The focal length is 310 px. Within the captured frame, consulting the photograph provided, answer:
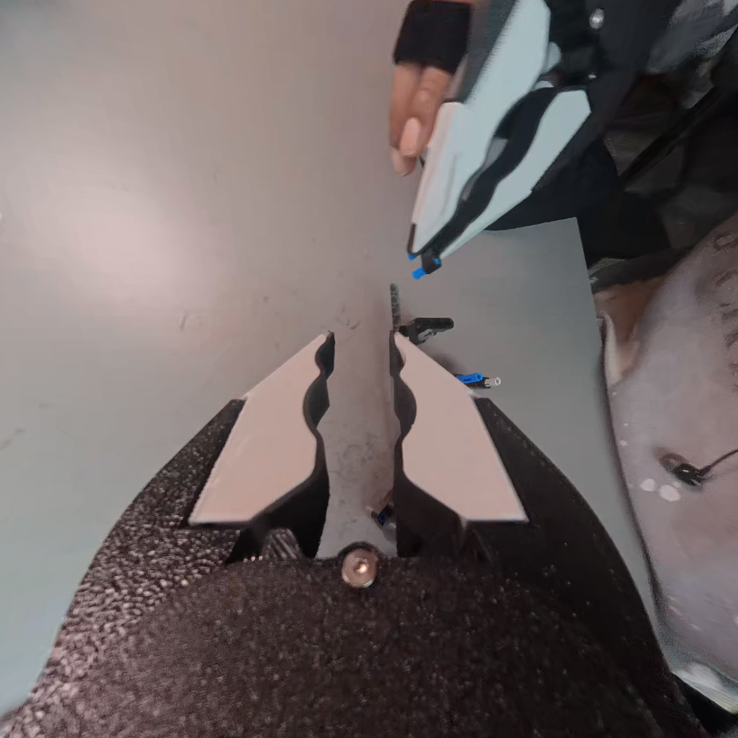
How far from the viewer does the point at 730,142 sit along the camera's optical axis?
126.7cm

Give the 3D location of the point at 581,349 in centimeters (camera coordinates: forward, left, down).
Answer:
(25.2, -17.3, -1.6)

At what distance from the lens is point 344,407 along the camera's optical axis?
0.689 feet

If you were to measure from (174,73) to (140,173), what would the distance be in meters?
0.107

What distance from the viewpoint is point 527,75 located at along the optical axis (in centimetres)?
13.1

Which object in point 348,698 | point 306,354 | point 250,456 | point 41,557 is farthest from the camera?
point 41,557

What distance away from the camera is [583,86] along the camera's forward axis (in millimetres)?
144

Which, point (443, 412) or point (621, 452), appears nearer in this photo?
point (443, 412)

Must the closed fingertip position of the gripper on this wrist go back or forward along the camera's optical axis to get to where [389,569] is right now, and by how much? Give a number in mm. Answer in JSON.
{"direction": "back", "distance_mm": 101}

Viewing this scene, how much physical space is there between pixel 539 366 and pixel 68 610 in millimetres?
318

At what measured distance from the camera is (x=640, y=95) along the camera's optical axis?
53.67 inches

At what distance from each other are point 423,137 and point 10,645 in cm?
32.1

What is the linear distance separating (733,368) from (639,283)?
154 millimetres

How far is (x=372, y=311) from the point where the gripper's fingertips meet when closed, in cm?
8.4

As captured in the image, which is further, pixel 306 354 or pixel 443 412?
pixel 306 354

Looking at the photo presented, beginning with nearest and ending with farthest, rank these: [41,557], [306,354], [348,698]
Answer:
1. [348,698]
2. [306,354]
3. [41,557]

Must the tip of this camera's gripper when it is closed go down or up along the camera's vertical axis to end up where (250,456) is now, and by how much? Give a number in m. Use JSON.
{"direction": "down", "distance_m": 0.036}

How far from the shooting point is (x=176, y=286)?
213 mm

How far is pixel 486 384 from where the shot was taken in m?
0.213

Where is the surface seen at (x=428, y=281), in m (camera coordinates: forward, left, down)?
(0.247, -0.047, -0.070)

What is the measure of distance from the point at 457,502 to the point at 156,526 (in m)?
0.061

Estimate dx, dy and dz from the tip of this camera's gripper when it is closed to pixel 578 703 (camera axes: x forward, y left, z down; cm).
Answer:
(-11.4, -2.6, 5.6)

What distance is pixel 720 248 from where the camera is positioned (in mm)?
223

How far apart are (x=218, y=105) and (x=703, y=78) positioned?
1.540 meters

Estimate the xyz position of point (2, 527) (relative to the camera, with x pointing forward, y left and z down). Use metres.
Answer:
(0.163, 0.193, 0.083)

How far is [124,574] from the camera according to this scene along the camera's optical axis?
0.054 metres
